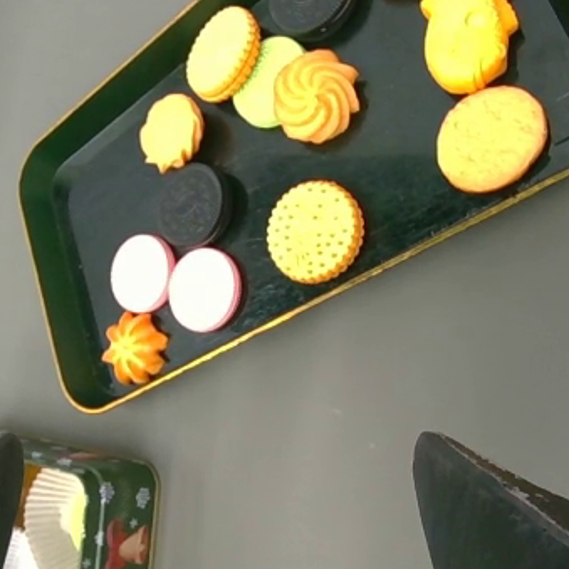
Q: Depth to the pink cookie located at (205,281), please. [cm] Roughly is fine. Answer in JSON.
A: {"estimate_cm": 35}
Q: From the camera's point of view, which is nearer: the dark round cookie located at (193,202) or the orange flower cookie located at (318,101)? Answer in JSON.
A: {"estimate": "orange flower cookie"}
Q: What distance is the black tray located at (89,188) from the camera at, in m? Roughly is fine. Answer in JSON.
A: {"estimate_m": 0.41}
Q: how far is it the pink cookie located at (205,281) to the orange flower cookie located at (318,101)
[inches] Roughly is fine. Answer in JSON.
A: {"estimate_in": 4}
